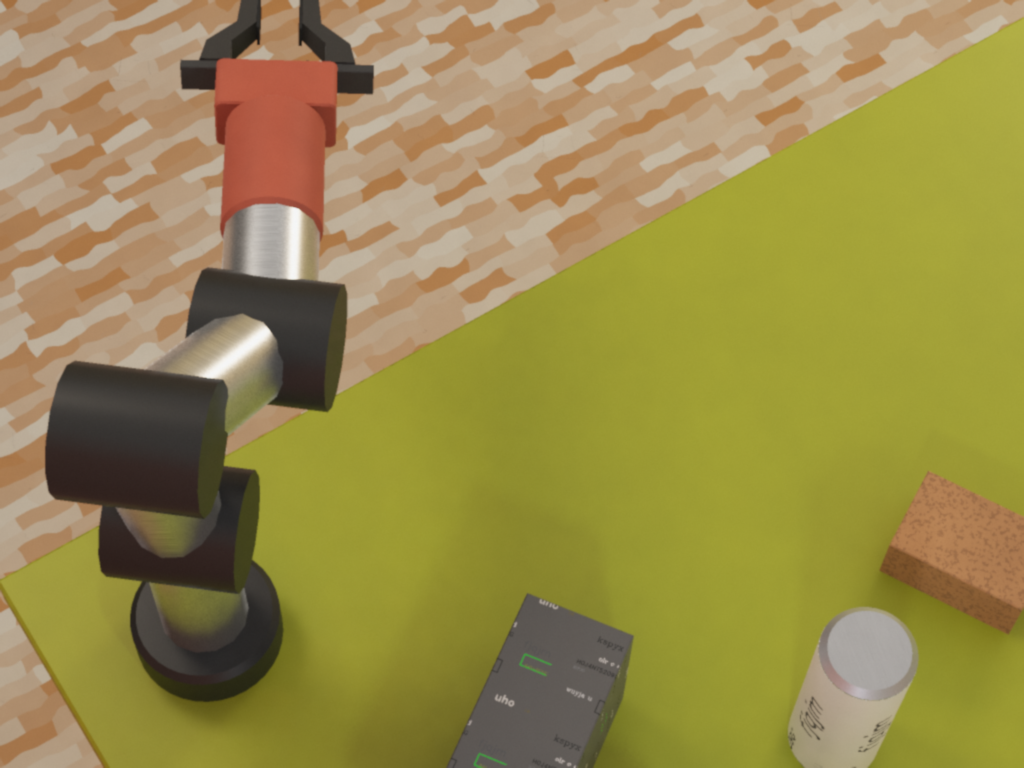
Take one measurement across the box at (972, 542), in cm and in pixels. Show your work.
Actual size ~ 6.7 cm
Endpoints: (943, 602), (993, 502)
Size in pixels = sqrt((993 - 943)**2 + (602 - 502)**2) = 112 px
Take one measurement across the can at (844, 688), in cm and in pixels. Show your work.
Actual size ~ 5.2 cm
Endpoints: (806, 674), (897, 709)
Size in pixels = sqrt((897 - 806)**2 + (709 - 674)**2) = 97 px
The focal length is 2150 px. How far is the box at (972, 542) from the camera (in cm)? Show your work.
Depth = focal length * actual size / size in pixels = 2150 * 6.7 / 112 = 128.6 cm
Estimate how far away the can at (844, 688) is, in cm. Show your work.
Depth = focal length * actual size / size in pixels = 2150 * 5.2 / 97 = 115.3 cm
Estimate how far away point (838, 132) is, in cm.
147.2
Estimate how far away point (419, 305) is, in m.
2.227
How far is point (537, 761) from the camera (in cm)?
114.7
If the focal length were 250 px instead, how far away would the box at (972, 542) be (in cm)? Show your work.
Depth = focal length * actual size / size in pixels = 250 * 6.7 / 112 = 15.0 cm
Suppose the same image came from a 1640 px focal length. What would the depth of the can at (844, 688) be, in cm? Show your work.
Depth = focal length * actual size / size in pixels = 1640 * 5.2 / 97 = 87.9 cm
